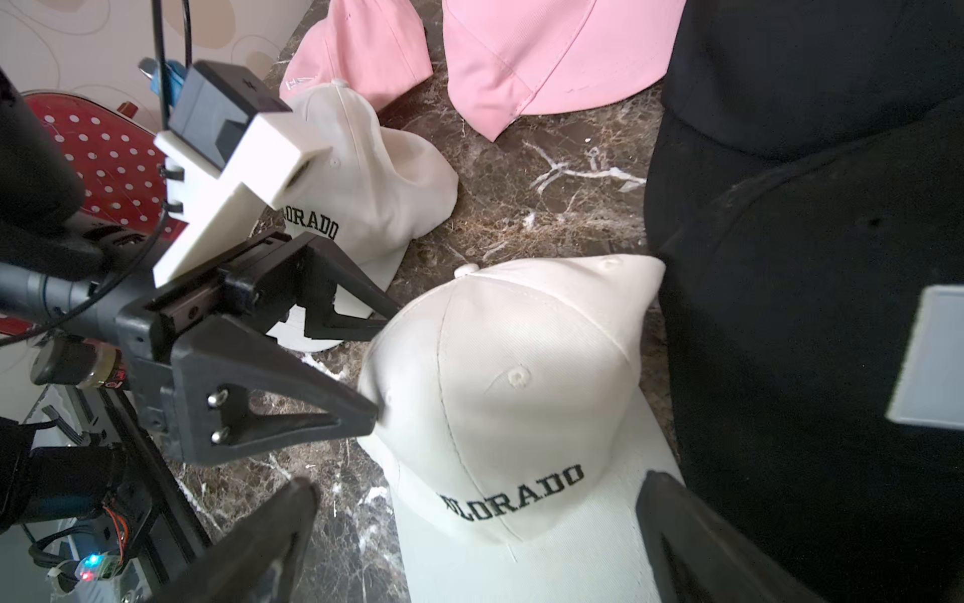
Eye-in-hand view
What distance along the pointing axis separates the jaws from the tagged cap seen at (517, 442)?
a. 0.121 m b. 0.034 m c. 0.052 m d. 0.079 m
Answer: b. 0.034 m
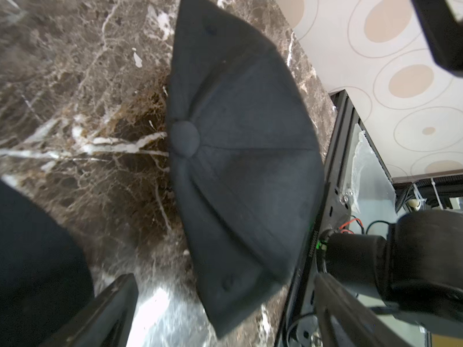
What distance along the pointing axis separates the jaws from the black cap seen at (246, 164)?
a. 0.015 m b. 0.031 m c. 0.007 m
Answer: b. 0.031 m
